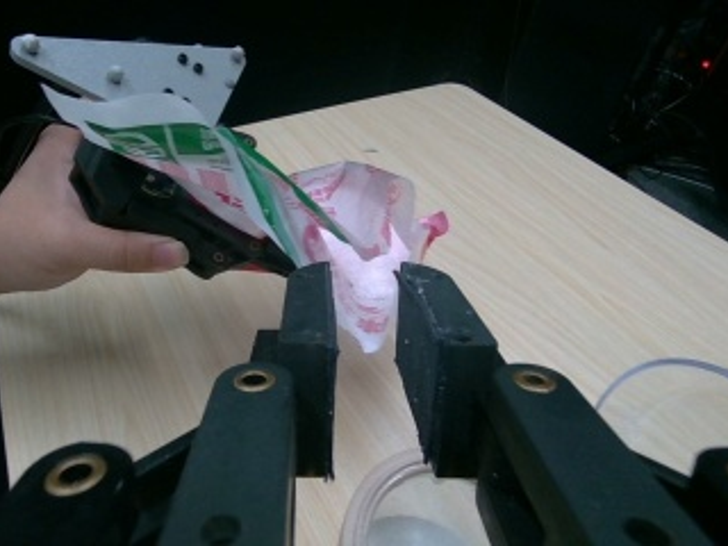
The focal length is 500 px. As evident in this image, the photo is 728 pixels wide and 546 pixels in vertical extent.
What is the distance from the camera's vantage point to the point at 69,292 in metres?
0.359

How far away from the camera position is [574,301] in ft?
1.349

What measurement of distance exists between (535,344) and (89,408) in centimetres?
30.8

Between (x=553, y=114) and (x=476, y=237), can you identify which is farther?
(x=553, y=114)

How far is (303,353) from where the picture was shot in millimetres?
73

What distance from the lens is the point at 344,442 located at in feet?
0.985

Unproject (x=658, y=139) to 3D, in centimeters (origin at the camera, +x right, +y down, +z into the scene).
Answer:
(101.8, -46.3, 179.8)

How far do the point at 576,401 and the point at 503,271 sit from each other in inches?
14.65

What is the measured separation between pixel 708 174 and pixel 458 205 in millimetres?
1601

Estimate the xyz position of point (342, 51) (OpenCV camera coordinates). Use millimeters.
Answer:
(-65, -643, 1428)

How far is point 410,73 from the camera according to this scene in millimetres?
1622

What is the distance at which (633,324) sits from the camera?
39.9 cm

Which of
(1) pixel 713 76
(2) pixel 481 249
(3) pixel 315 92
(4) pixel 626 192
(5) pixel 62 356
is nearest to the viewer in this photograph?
(5) pixel 62 356

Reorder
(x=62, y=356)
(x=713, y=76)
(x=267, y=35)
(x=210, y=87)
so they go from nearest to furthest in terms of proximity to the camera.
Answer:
(x=210, y=87)
(x=62, y=356)
(x=267, y=35)
(x=713, y=76)

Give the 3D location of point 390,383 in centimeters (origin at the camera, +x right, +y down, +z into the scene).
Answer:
(1.7, 7.4, 33.4)

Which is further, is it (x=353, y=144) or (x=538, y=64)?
(x=538, y=64)

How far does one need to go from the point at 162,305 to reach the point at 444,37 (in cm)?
140.3

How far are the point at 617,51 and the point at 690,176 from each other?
1.981ft

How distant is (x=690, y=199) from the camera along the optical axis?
1.703 meters

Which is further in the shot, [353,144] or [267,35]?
[267,35]

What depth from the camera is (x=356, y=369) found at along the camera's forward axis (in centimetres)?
33.9

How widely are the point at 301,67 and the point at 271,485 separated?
146.2 centimetres

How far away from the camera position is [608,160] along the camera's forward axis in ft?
5.552
